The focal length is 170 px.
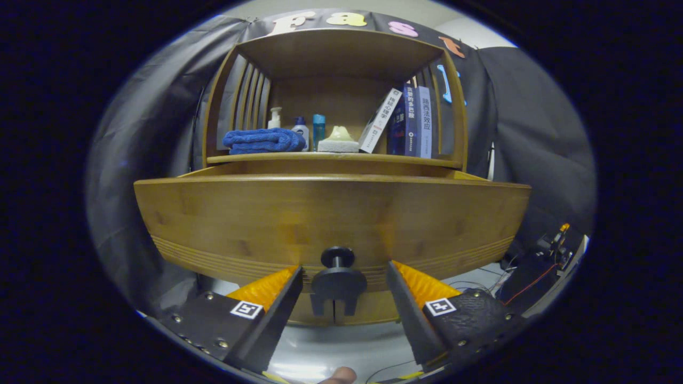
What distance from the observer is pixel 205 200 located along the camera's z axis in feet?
0.387

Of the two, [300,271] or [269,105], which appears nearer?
[300,271]

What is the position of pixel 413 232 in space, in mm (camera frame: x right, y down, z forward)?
(58, 32, 138)

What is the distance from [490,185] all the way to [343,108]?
602 millimetres

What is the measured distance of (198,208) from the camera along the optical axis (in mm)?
120

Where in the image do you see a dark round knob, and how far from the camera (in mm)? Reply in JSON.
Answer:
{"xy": [338, 257], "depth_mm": 135}

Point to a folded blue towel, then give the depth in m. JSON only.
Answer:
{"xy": [263, 140], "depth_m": 0.317}

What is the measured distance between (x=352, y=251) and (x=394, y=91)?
1.680 feet

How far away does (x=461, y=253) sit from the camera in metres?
0.154

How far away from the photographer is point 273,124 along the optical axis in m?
0.503

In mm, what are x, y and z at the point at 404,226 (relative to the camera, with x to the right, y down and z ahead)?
(48, 26, 135)

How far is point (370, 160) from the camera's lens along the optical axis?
0.312 m

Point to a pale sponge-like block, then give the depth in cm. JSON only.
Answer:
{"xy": [339, 140], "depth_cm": 28.5}

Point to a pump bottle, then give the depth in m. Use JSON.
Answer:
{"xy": [275, 117], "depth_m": 0.500}

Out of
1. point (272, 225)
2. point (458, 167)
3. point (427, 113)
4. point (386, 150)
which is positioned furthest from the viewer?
point (386, 150)

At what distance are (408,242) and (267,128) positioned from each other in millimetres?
647

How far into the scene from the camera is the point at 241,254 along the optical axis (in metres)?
0.136

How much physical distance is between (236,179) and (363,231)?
0.360 ft

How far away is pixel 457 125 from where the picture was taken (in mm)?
295

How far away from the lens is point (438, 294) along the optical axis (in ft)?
0.270

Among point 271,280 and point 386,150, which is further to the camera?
point 386,150
